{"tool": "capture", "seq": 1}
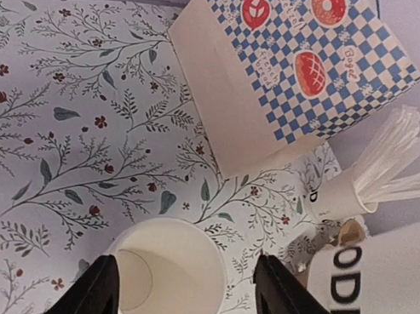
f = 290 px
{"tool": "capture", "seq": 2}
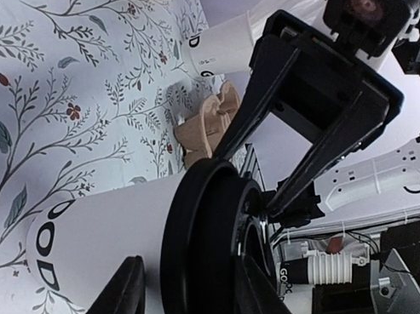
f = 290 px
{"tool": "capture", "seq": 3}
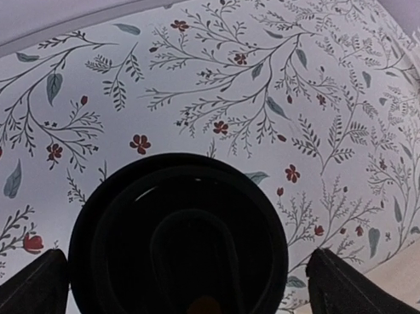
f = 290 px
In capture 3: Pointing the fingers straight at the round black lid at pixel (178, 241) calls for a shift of 0.3cm left and 1.1cm up.
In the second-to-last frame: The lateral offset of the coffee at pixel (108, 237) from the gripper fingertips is 3.1cm left.
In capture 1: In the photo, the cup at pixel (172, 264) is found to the left of the gripper.
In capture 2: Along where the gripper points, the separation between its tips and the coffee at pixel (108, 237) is 1.4cm.
